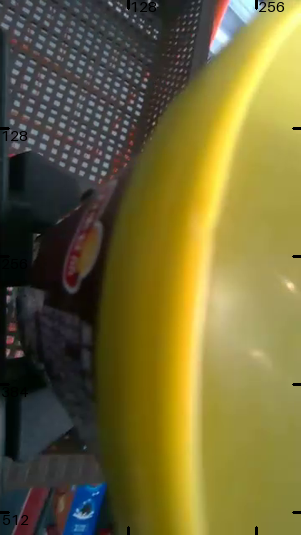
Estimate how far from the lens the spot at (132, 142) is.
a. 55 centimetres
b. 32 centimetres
b
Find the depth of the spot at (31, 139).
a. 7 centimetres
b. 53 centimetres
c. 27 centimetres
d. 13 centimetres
c
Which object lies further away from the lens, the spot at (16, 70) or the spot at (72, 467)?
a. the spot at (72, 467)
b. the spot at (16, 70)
b
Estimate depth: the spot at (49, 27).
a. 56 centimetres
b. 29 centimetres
b
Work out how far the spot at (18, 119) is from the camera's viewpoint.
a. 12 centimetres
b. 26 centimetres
b
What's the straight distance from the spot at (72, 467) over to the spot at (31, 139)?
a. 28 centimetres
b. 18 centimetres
a
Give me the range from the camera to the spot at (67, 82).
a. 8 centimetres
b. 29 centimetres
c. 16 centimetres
b
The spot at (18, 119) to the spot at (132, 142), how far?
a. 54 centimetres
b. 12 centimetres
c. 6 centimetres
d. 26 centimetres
b
